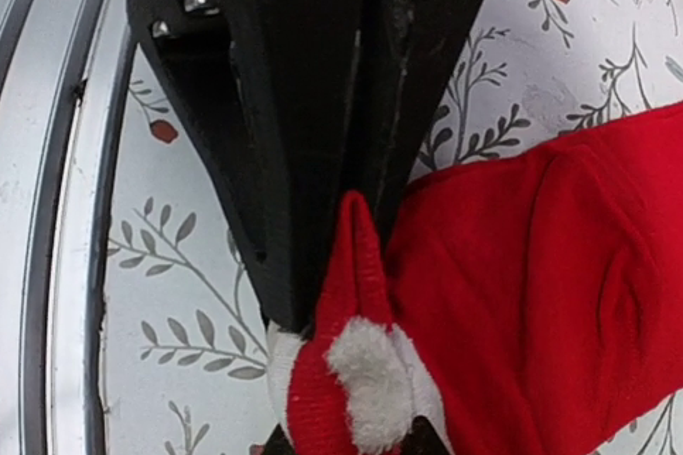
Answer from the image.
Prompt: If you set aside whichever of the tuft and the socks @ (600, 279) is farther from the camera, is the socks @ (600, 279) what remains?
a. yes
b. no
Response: b

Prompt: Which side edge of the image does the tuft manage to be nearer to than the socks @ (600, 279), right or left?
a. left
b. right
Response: a

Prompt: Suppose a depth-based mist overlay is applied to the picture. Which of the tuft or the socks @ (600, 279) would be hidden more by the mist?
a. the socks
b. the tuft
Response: a

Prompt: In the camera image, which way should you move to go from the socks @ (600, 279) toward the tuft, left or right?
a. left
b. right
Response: a

